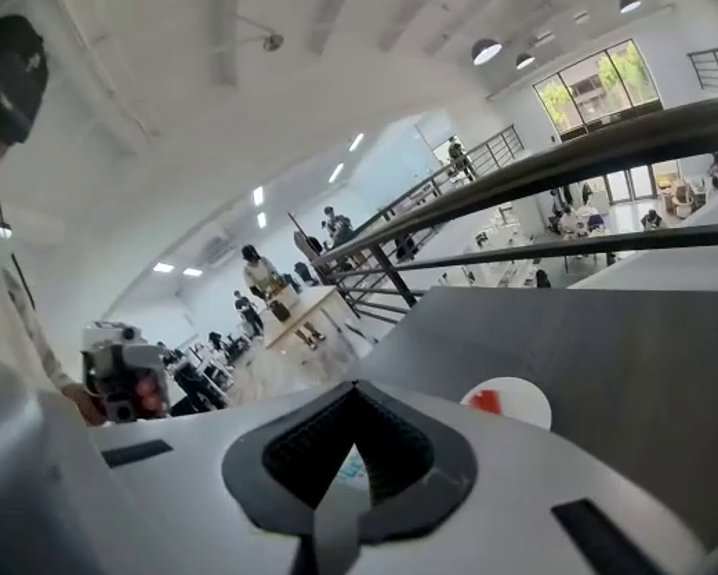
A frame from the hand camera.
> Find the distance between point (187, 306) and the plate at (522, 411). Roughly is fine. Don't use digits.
eight hundred thirty-eight centimetres
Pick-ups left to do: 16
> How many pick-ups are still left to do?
16 pick-ups
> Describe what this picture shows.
A tilted wide-angle view past a gripper shows a dark surface with a white plate holding something red, beside a railing overlooking a bright, busy workspace with people and tables.
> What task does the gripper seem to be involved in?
Possibly handling the red item on the plate
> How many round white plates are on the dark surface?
One
